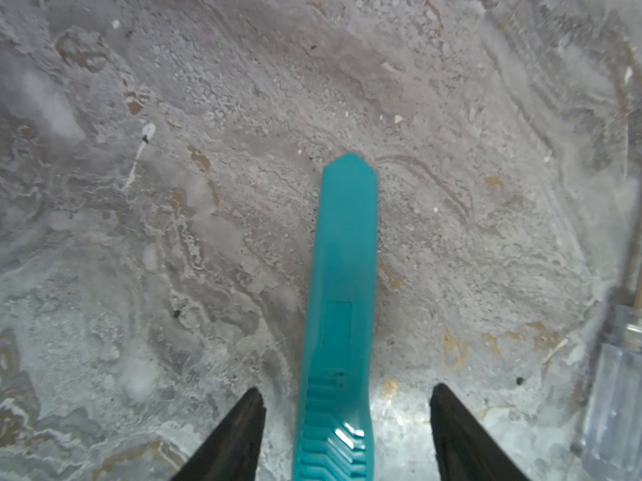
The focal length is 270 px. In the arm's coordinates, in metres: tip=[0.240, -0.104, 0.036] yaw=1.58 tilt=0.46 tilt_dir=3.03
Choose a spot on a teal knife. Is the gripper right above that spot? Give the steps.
Teal knife: at (344, 257)
Where the gripper would land: (341, 382)
Offset right in the image ≈ 0.000 m
Offset up in the image ≈ 0.047 m
Image right, in the arm's axes = (cos(yaw), sin(yaw)) = (cos(1.58), sin(1.58)) = (-0.009, 1.000)
Image up, in the arm's axes = (-sin(yaw), cos(yaw)) = (-1.000, -0.009)
Move = offset right × image right + offset up × image up = 0.000 × (-0.009, 1.000) + 0.047 × (-1.000, -0.009) = (-0.047, 0.000) m
New position = tip + move = (0.240, -0.104) + (-0.047, 0.000) = (0.193, -0.104) m
Distance to move = √((-0.047)² + 0.000²) = 0.047 m
Lined up (within 0.02 m)? 0.047 ≥ 0.02, so no
